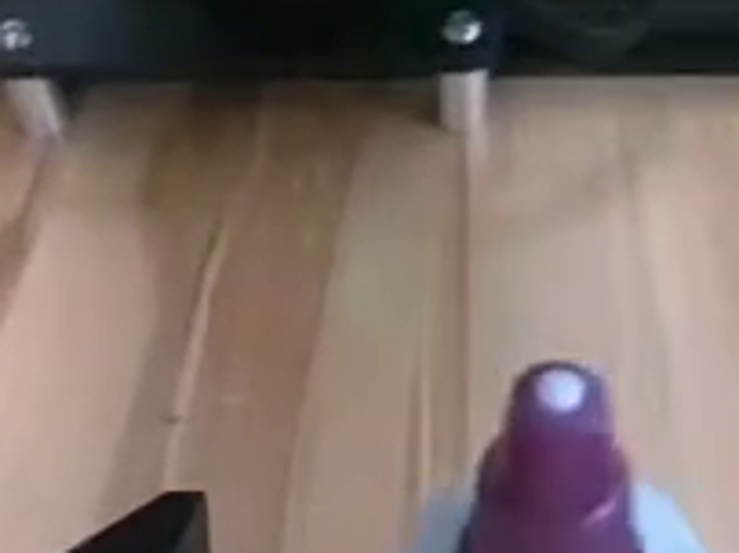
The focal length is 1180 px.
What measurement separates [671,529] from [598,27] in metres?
0.219

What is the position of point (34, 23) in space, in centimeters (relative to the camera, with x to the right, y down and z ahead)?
(-8.2, -6.1, 29.4)

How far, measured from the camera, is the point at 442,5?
0.940ft

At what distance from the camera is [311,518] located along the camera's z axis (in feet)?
0.724

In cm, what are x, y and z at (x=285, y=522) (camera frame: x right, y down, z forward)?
(-1.6, 4.6, 22.1)

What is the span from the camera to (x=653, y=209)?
273mm

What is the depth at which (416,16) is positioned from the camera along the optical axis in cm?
28.5

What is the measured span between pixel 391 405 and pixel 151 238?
0.078 meters

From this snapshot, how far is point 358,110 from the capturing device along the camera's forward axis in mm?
305

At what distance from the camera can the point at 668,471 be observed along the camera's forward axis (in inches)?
8.71

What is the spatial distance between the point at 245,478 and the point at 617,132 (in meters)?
0.130

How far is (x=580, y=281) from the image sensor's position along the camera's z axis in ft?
0.846

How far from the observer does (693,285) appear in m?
0.254

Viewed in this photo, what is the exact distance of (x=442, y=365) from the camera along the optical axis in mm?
244

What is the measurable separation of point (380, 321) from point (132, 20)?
101 millimetres

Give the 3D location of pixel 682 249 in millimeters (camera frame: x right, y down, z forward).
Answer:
(70, -6, 263)
